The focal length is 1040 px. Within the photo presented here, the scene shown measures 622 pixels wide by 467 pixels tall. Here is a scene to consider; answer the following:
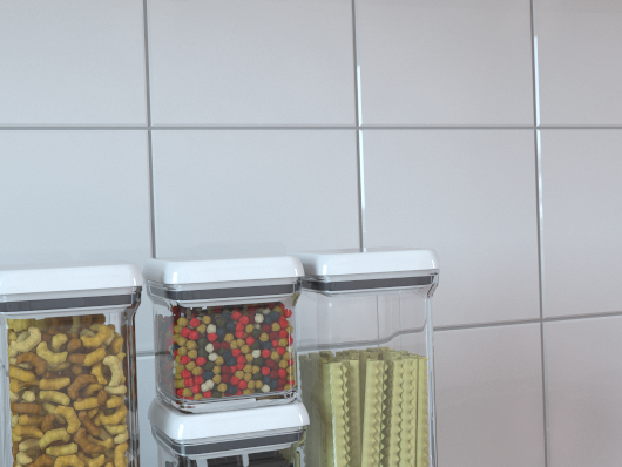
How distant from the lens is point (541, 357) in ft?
3.28

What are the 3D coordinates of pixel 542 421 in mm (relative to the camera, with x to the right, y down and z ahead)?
(225, 182, 999)

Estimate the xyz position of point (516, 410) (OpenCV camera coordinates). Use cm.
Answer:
(20, 17, 99)

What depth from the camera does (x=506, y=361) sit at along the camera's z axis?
0.99 meters

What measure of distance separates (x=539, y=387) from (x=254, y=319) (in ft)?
1.38

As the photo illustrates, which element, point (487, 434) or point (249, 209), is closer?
point (249, 209)

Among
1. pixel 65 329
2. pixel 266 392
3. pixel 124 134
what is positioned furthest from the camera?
pixel 124 134

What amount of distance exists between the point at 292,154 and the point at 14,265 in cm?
30

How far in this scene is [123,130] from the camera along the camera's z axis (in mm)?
859

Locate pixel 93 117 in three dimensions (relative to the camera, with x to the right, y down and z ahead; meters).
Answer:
(-0.18, -0.09, 0.85)

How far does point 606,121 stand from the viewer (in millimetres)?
1023

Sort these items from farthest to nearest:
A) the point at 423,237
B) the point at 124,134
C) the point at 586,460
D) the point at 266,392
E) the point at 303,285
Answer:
the point at 586,460
the point at 423,237
the point at 124,134
the point at 303,285
the point at 266,392

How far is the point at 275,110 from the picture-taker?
2.96 feet

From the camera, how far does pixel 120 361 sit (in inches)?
25.6

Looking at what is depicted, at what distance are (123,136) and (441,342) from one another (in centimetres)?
34

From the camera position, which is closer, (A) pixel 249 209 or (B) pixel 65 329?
(B) pixel 65 329

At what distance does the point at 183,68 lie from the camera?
0.88 metres

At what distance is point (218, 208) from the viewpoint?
887 mm

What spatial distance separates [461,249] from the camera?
38.1 inches

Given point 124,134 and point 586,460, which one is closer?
point 124,134

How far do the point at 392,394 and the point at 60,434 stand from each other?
0.73 feet

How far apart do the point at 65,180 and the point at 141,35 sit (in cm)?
13

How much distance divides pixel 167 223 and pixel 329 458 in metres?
0.27
